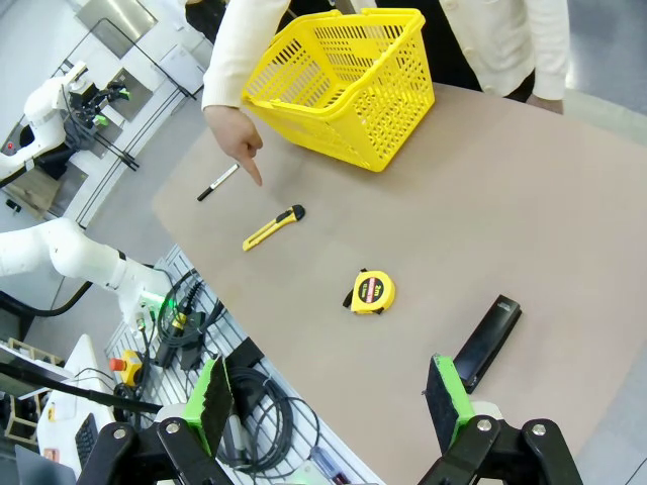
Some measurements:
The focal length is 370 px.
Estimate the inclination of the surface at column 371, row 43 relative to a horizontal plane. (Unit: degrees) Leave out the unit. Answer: 82
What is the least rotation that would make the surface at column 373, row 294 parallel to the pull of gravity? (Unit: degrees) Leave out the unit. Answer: 88
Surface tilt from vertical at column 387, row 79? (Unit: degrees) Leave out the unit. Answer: 11
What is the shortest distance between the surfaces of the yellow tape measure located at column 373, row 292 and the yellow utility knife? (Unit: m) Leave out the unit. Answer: 0.194
